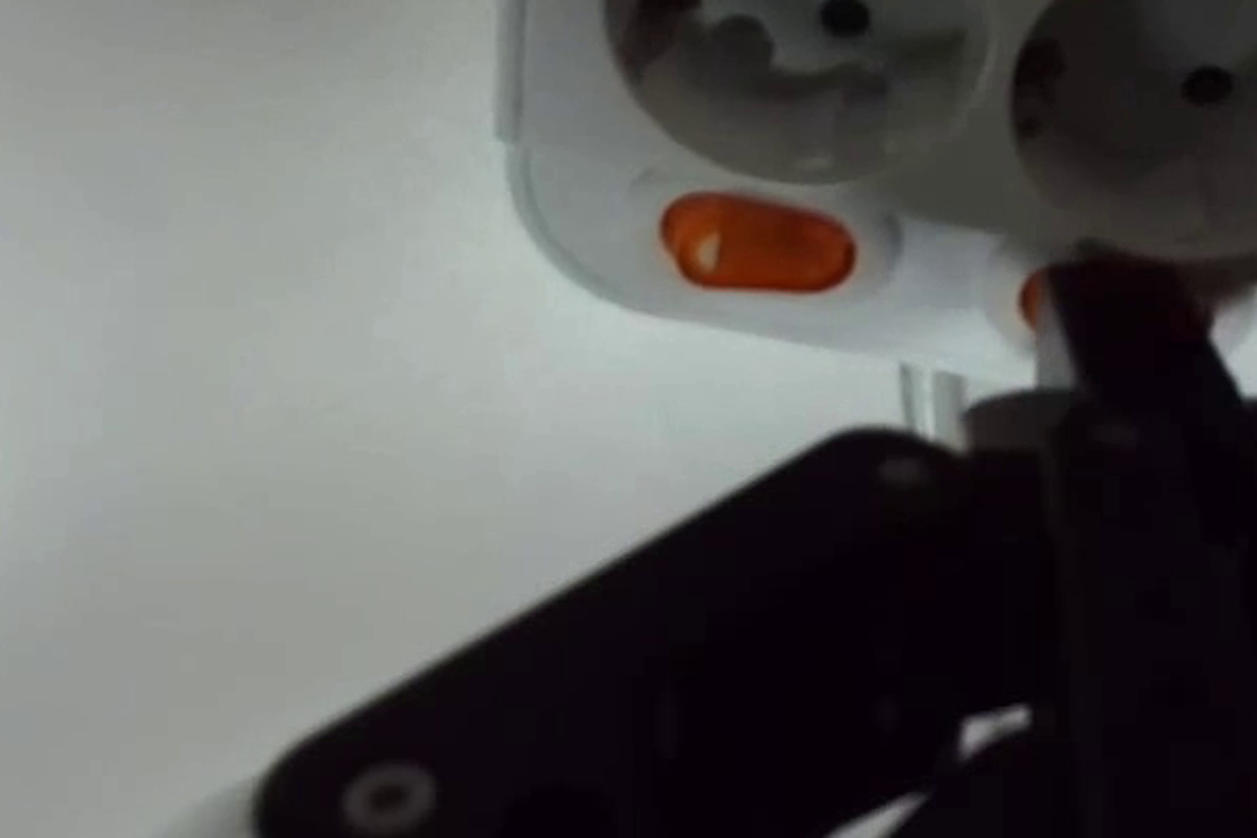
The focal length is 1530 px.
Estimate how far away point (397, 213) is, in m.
0.222
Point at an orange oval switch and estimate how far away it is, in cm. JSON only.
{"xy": [747, 247], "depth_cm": 16.7}
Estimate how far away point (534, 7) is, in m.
0.152
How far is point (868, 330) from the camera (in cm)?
17.4
